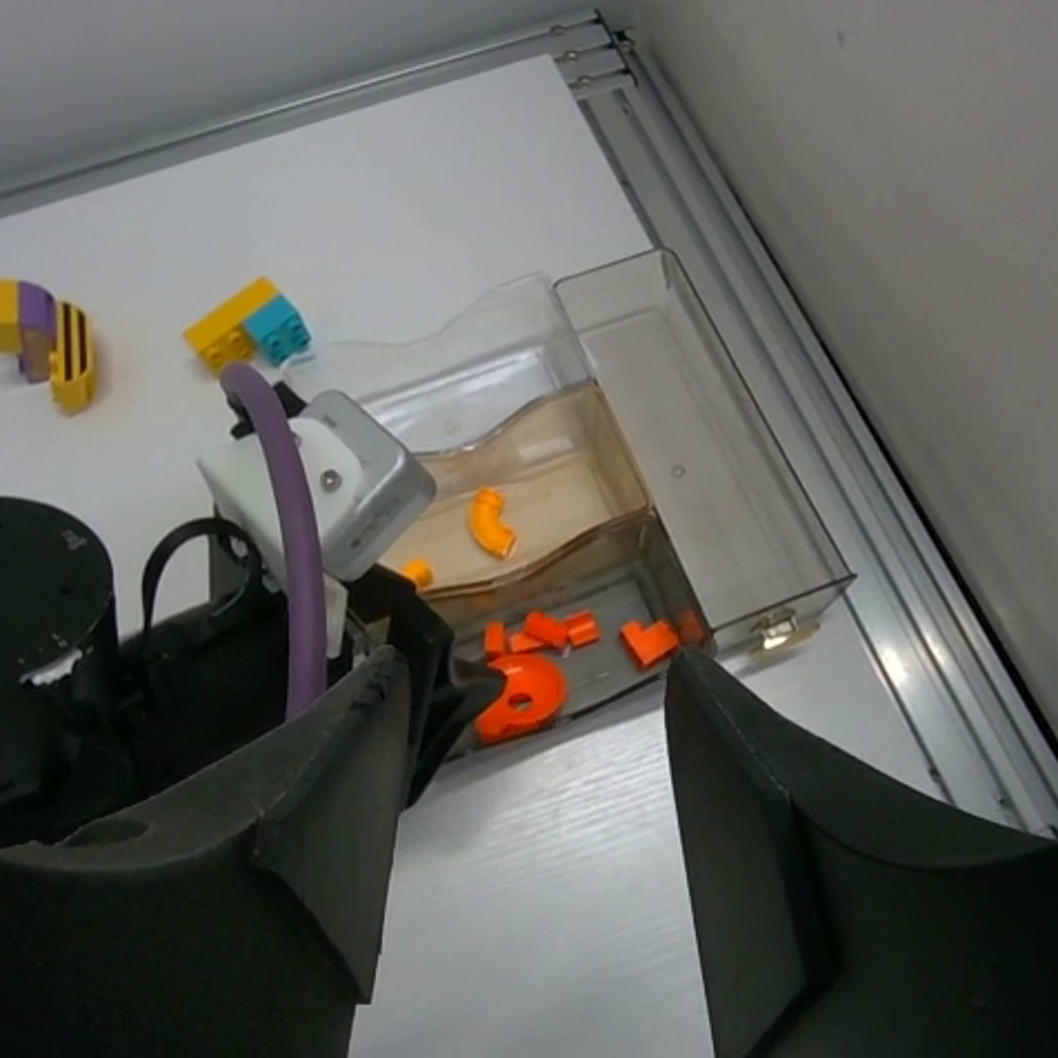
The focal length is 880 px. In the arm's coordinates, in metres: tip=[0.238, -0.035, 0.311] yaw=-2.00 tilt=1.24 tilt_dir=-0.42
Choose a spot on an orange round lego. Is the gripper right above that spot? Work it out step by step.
Orange round lego: at (532, 696)
Where the gripper would land: (567, 819)
Offset right in the picture ≈ -0.016 m
Offset up in the picture ≈ 0.060 m
Picture right, in the arm's axes = (cos(yaw), sin(yaw)) = (cos(-2.00), sin(-2.00)) = (-0.416, -0.909)
Picture up, in the arm's axes = (-sin(yaw), cos(yaw)) = (0.909, -0.416)
Move = offset right × picture right + offset up × picture up = -0.016 × (-0.416, -0.909) + 0.060 × (0.909, -0.416) = (0.061, -0.010) m
New position = tip + move = (0.238, -0.035) + (0.061, -0.010) = (0.299, -0.045) m
Length of the move = √(0.061² + (-0.010)²) = 0.062 m
Lined up (within 0.02 m)? 0.062 ≥ 0.02, so no
